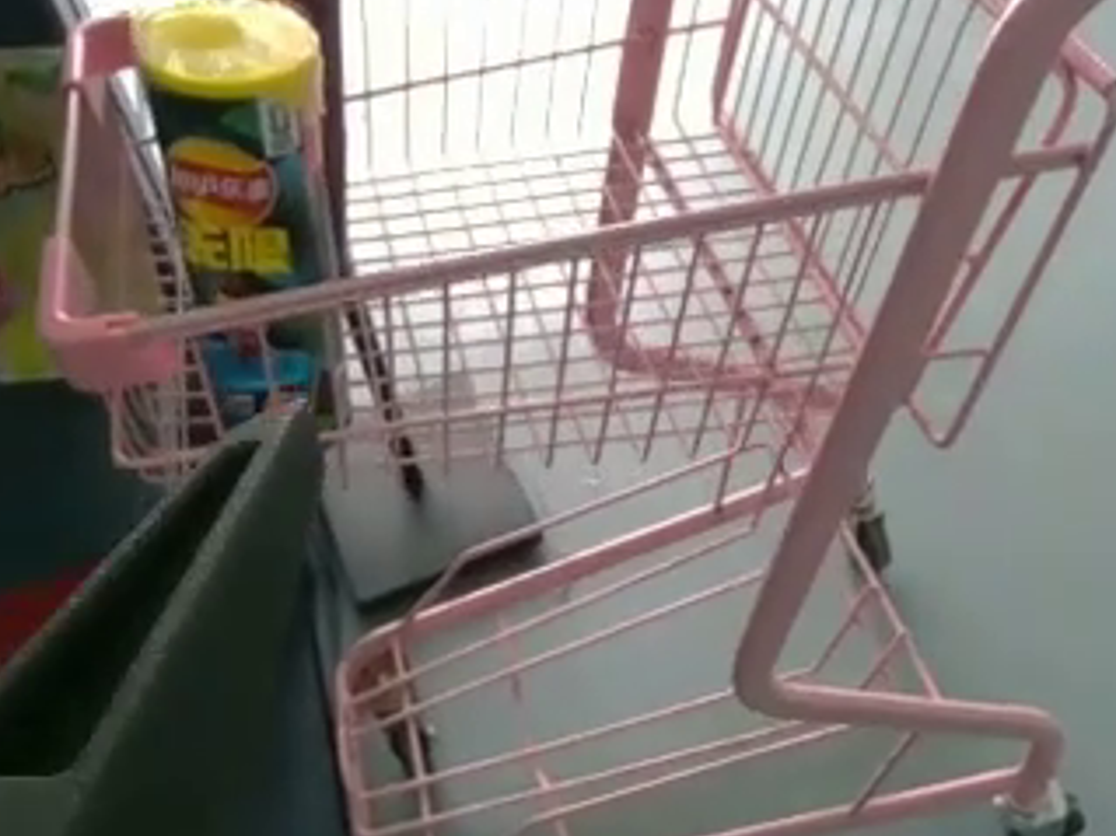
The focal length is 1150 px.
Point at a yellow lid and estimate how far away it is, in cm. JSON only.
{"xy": [225, 47], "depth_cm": 43.8}
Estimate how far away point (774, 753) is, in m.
1.13
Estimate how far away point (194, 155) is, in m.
0.45
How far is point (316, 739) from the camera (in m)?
1.01
